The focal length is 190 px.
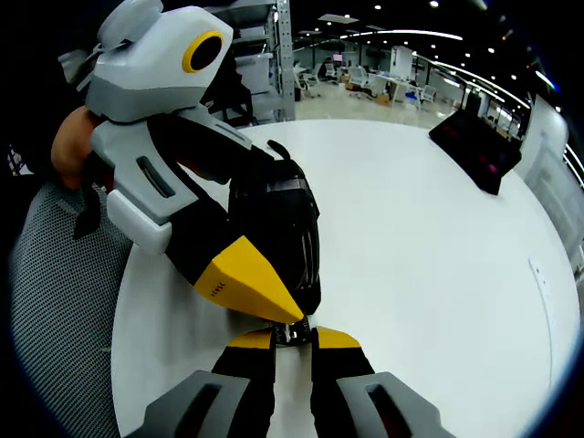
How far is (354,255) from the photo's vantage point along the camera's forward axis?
16.7cm

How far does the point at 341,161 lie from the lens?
0.901 ft

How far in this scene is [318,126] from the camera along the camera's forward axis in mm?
383

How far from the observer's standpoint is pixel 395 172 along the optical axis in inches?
9.88

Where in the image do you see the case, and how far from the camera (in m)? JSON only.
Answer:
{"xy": [278, 224], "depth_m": 0.093}

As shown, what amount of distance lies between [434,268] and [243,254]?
6.73 inches

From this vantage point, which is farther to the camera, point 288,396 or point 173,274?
point 173,274

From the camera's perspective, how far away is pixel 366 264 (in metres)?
0.160

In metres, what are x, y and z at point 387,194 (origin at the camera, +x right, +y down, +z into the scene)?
(0.117, -0.047, 0.219)

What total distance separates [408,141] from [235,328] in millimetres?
439

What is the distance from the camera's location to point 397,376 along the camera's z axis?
0.094 m

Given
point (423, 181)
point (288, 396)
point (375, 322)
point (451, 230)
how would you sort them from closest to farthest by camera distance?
1. point (288, 396)
2. point (375, 322)
3. point (451, 230)
4. point (423, 181)

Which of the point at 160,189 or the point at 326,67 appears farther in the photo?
the point at 326,67

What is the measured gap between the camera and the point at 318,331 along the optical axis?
0.096 m

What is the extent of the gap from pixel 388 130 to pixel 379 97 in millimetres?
3662

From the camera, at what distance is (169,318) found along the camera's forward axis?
0.133 m

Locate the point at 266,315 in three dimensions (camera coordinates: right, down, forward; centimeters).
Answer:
(-1.3, 3.9, 8.4)

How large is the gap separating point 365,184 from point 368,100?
154.47 inches
